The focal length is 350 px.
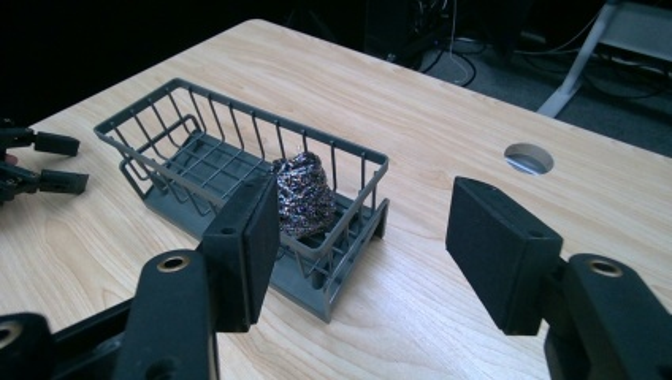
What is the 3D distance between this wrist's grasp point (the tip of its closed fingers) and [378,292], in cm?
18.8

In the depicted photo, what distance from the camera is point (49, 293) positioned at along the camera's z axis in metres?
0.300

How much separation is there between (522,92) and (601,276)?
68.18 inches

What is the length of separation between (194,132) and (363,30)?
47.59 inches

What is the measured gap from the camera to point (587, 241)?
0.302 meters

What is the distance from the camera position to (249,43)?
1.941 ft

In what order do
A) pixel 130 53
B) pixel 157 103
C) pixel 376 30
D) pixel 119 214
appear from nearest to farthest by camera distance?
1. pixel 119 214
2. pixel 157 103
3. pixel 130 53
4. pixel 376 30

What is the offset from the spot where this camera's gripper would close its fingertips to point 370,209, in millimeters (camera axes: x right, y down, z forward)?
(20, 10, 179)

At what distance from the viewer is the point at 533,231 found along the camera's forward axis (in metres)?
0.072

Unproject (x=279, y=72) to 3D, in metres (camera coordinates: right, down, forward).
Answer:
(-0.085, -0.179, 0.523)

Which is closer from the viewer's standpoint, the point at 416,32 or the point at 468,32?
the point at 416,32

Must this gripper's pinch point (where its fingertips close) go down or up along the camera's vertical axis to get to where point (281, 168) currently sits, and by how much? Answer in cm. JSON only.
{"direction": "up", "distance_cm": 2.1}

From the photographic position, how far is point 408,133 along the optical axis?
412 millimetres

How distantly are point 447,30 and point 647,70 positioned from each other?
936 millimetres

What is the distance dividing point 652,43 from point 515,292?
68.37 inches

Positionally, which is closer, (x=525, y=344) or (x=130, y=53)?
(x=525, y=344)

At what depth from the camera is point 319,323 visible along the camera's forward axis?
0.880ft

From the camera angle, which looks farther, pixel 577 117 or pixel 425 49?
pixel 425 49

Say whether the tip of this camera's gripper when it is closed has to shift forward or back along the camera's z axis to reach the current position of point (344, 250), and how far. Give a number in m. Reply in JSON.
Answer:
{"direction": "forward", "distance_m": 0.162}

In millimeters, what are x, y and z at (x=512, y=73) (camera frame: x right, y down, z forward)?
(846, -555, 1634)

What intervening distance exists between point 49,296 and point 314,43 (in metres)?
0.489

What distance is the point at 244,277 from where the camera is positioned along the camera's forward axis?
7.3 cm

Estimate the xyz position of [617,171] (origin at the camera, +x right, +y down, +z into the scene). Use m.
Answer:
(0.291, -0.019, 0.353)

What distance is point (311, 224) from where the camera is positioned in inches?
9.41

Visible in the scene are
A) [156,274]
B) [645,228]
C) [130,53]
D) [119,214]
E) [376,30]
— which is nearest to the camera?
[156,274]

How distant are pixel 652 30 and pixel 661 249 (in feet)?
4.693

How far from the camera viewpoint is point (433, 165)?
14.76 inches
